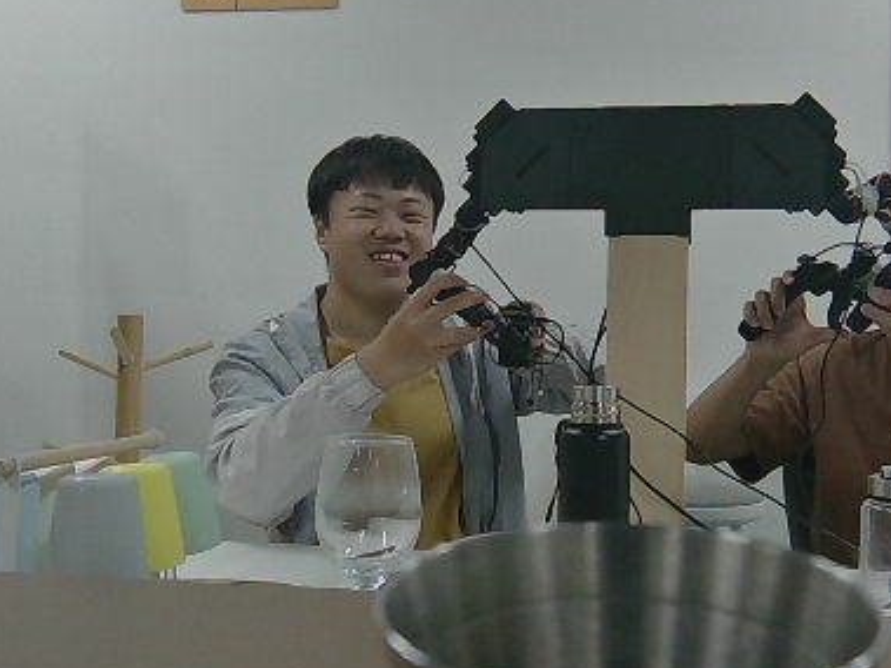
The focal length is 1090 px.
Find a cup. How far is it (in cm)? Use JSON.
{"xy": [367, 509], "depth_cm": 76.8}
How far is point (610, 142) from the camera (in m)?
1.273
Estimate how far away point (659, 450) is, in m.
1.273
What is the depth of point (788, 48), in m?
2.572
